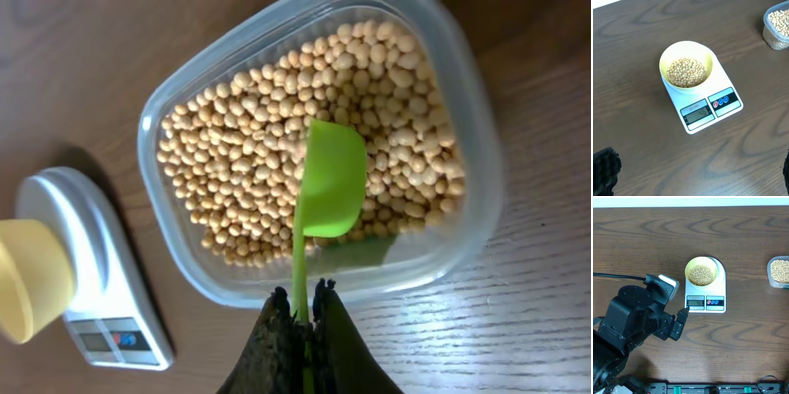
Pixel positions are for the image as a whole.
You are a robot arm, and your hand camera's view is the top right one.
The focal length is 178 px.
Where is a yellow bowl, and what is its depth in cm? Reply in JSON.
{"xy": [671, 54], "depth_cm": 41.2}
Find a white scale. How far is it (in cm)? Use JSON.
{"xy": [727, 101], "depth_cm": 43.0}
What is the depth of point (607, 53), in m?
0.481
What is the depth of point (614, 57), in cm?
47.7
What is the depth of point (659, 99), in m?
0.442
